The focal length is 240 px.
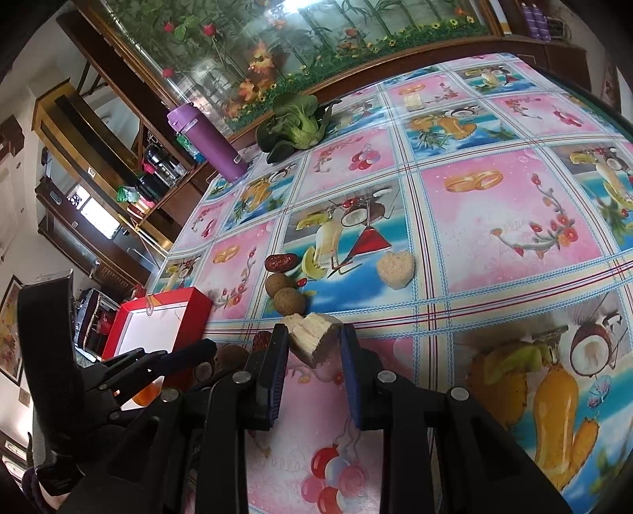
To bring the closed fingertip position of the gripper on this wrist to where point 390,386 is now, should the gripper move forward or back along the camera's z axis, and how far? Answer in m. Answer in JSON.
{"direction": "back", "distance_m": 0.058}

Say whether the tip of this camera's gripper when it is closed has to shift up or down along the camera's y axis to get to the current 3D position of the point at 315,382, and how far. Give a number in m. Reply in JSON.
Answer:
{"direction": "down", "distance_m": 0.035}

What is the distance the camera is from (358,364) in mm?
87

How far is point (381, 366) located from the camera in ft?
0.287

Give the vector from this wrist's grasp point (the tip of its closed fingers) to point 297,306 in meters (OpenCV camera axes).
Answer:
(-0.013, -0.009, 0.040)

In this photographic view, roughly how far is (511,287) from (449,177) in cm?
11.4

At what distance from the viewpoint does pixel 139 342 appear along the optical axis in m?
0.290

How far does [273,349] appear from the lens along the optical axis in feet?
0.318

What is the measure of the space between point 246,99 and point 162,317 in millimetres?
1264

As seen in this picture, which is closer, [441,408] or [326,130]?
[441,408]

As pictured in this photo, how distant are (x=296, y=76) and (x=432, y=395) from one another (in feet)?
4.600

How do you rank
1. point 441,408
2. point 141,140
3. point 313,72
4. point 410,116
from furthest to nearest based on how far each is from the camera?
1. point 141,140
2. point 313,72
3. point 410,116
4. point 441,408

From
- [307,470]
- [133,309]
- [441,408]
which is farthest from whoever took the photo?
[133,309]

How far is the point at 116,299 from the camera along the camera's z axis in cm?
315.6

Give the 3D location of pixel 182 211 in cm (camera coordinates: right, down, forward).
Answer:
(-93.4, -39.6, 151.8)

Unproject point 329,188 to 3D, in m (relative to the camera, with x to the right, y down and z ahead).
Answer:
(0.018, -0.087, 0.261)

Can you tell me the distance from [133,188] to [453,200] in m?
2.143

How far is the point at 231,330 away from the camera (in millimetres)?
211

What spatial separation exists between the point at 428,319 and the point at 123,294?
454.8 cm

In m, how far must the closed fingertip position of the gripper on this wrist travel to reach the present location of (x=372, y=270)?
0.066

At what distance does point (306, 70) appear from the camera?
959 millimetres

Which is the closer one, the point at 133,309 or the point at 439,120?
the point at 439,120

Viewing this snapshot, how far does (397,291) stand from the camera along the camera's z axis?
0.148m

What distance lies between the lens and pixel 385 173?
0.733 ft

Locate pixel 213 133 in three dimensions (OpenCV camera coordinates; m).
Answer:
(-0.215, -0.285, 0.431)

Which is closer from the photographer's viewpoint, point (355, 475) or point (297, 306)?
point (355, 475)

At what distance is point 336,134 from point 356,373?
0.382 m
